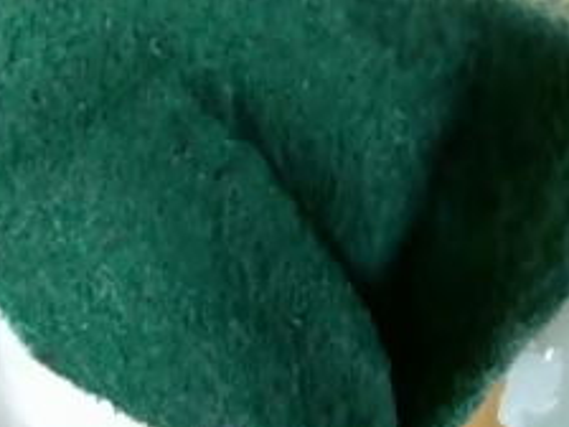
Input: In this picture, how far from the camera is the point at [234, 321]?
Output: Roughly 0.078 m from the viewpoint.
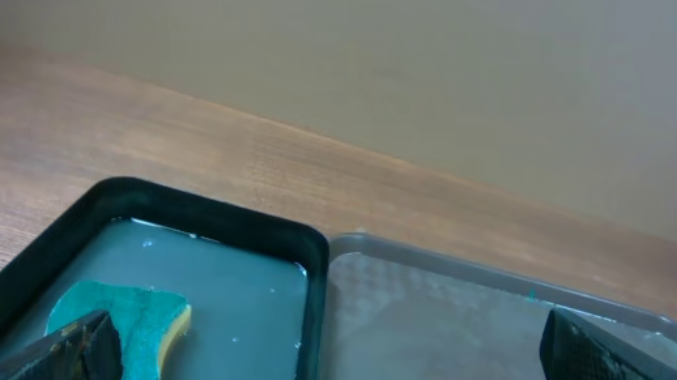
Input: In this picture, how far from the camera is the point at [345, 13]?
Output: Roughly 0.526 m from the viewpoint.
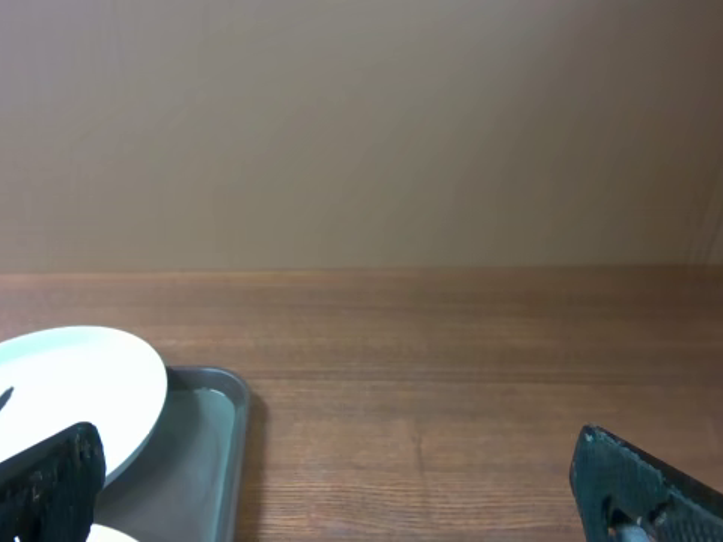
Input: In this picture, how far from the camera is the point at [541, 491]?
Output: Roughly 0.324 m from the viewpoint.
